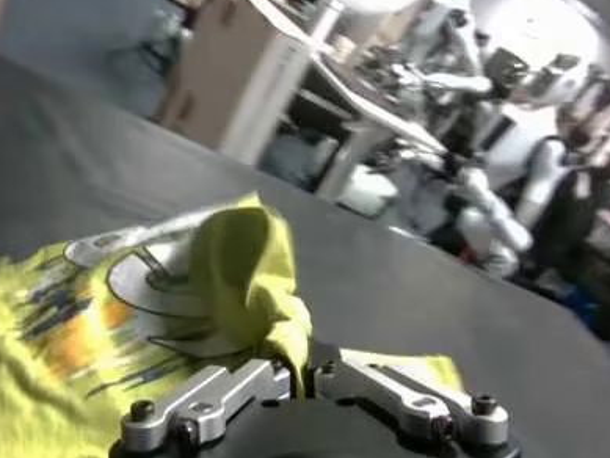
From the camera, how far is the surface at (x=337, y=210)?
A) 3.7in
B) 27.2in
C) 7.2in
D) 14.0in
B
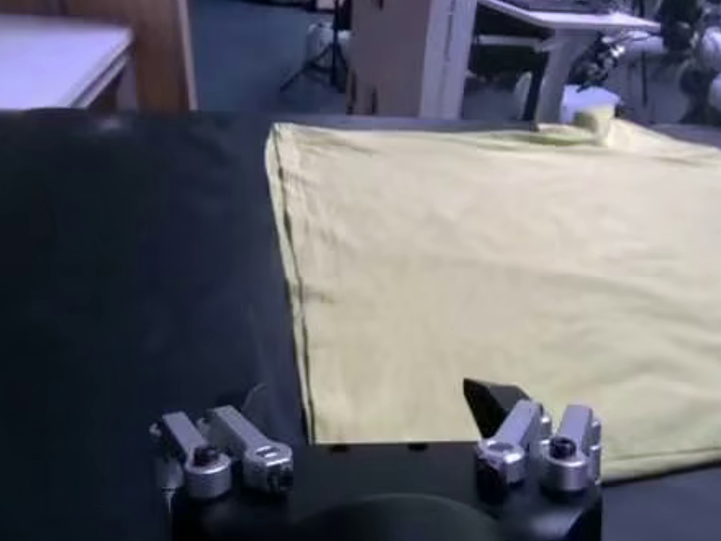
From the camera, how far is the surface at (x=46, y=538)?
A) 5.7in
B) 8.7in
B
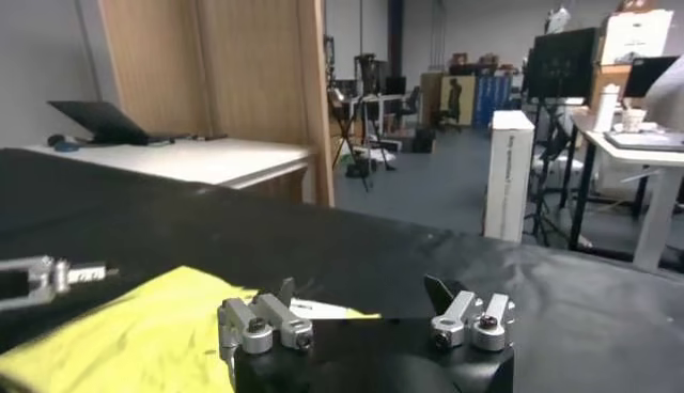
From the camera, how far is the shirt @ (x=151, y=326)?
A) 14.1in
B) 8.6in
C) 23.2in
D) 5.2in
A
